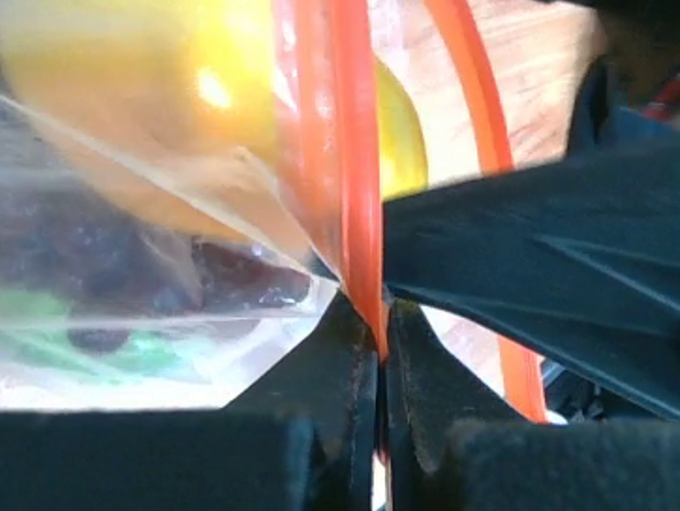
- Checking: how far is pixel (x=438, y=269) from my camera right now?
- 11.5 centimetres
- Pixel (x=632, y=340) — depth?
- 13.0 centimetres
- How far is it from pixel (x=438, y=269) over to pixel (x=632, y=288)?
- 3.3 centimetres
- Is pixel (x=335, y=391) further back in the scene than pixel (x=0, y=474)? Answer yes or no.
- Yes
